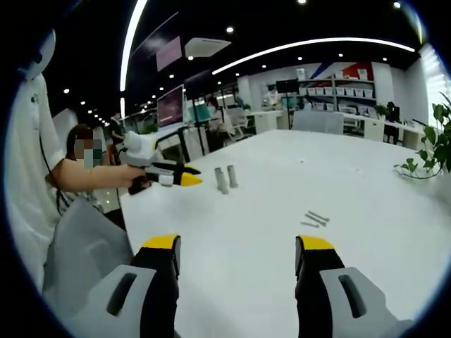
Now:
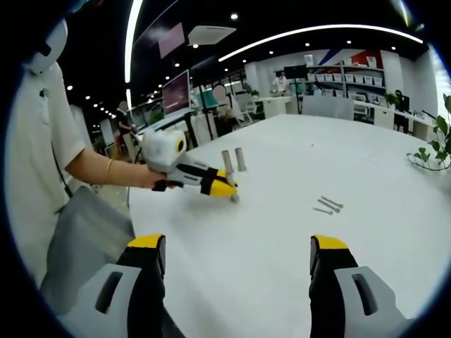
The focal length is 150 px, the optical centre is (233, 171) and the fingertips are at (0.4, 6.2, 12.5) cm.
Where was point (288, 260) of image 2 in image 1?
[276, 269]
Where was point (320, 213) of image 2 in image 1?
[307, 226]
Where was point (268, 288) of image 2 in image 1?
[258, 294]
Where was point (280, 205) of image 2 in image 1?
[268, 219]
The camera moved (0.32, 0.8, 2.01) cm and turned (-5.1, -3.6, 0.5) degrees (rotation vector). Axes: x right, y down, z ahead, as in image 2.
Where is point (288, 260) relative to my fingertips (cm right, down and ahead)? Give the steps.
Match in image 1: (276, 269)
Lens distortion: too large to triangulate
Depth ≈ 16.9 cm
Right of the camera ≈ 7.6 cm
Down from the camera ≈ 12.3 cm
Offset = (right, down, depth) - fingertips = (7.6, 12.3, 16.9) - (0.4, 6.2, 12.5) = (7.2, 6.1, 4.4) cm
Is that point where the fingertips would close? no
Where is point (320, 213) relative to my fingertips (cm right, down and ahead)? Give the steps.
Match in image 1: (307, 226)
Lens distortion: too large to triangulate
Depth ≈ 22.6 cm
Right of the camera ≈ 15.5 cm
Down from the camera ≈ 7.4 cm
Offset = (right, down, depth) - fingertips = (15.5, 7.4, 22.6) - (0.4, 6.2, 12.5) = (15.1, 1.2, 10.1) cm
Is that point where the fingertips would close? no
